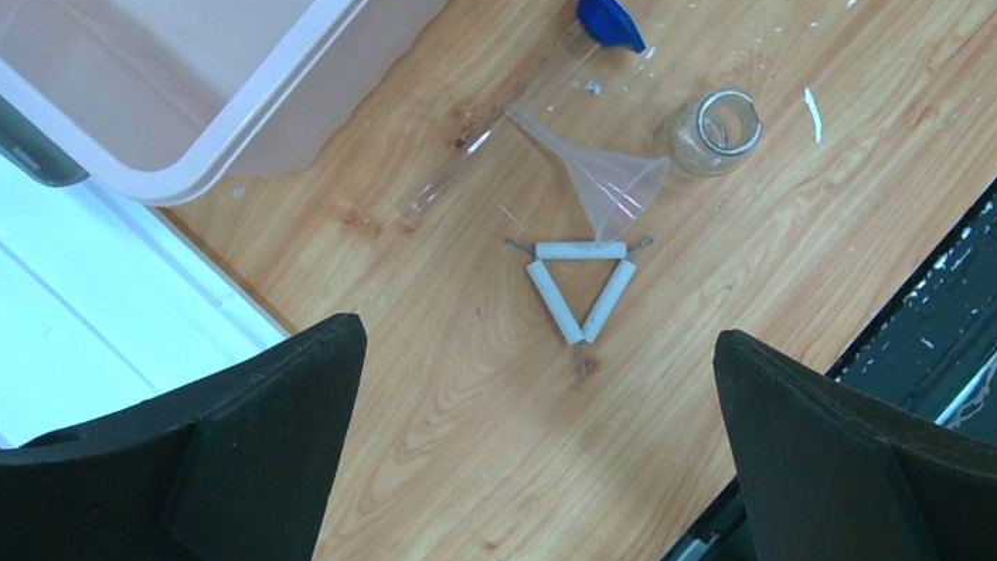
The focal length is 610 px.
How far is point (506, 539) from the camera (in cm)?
38.8
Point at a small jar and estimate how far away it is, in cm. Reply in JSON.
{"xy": [714, 129], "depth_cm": 30.7}
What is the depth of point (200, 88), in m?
0.378
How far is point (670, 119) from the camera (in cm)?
37.7
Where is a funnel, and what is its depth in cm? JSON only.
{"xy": [618, 180], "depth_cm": 35.3}
